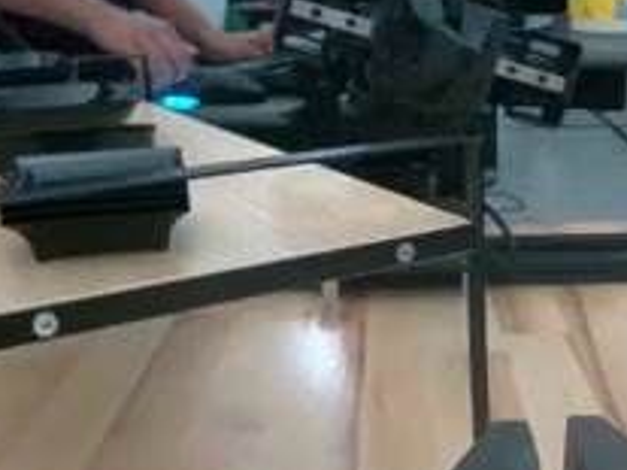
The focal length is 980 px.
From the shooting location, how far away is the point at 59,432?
55.9cm

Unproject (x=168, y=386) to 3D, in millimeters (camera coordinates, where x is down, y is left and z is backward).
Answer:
(93, 85, -609)

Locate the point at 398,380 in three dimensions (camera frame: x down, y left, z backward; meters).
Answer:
(0.089, -0.053, -0.596)

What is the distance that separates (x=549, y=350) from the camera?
63.0 cm

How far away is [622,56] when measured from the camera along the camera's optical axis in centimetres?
103.5

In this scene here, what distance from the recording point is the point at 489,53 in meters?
0.540

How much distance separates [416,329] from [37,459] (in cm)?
26.6

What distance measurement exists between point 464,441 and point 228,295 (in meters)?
0.226

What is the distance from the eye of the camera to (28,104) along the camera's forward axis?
0.525m

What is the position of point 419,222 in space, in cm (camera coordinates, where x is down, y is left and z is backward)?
(-0.4, -4.3, -38.3)

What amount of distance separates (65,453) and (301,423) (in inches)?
4.90

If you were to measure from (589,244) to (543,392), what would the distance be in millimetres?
270

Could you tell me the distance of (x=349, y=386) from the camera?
59.1 centimetres

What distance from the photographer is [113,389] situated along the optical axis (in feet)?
1.999

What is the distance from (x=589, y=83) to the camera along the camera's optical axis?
3.403 feet

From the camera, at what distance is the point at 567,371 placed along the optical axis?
0.596 metres
